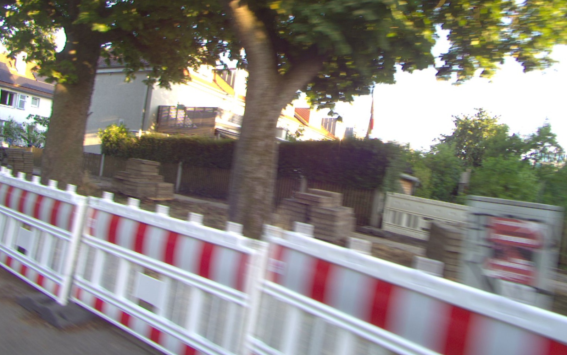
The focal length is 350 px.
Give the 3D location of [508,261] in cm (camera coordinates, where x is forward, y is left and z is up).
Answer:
(337, -226, -80)

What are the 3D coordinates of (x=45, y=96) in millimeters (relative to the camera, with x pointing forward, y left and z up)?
(34912, 22738, 7468)

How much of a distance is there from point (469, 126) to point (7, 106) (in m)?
43.0

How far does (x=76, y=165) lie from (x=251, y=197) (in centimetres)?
565

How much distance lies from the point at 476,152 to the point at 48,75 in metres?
33.5

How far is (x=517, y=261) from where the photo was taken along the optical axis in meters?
3.35

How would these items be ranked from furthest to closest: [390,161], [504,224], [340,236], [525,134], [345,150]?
[525,134] → [345,150] → [390,161] → [340,236] → [504,224]

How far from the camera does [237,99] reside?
23573 millimetres

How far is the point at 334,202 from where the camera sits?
6.34 metres

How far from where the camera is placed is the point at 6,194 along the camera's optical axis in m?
4.44

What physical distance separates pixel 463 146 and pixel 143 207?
32.3m

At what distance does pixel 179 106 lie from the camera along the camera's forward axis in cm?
1794

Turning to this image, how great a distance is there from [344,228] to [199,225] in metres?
2.61

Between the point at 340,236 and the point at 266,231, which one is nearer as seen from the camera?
the point at 266,231

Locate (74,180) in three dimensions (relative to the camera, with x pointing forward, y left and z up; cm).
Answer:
(863, 494, -6)

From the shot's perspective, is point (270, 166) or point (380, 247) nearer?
point (270, 166)

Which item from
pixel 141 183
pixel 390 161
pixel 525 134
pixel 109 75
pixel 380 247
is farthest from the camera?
pixel 109 75

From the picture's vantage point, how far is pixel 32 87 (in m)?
34.5

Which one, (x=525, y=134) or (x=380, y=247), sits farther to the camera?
(x=525, y=134)

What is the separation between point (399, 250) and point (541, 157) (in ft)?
49.4

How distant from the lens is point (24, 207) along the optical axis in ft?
13.5

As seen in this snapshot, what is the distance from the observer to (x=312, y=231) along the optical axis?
231 inches

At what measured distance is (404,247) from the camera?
22.9ft
